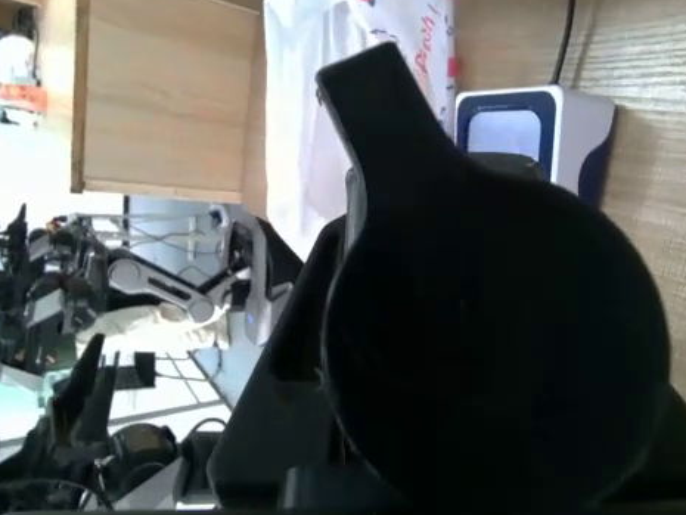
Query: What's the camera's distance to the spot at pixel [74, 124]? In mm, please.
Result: Around 749 millimeters
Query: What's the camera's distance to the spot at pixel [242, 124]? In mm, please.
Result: Around 867 millimeters
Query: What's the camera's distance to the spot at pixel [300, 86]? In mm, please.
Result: Around 530 millimeters
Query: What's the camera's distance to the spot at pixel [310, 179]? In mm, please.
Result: Around 555 millimeters
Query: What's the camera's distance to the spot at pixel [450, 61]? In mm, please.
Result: Around 411 millimeters
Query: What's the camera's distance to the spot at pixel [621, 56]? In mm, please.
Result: Around 314 millimeters
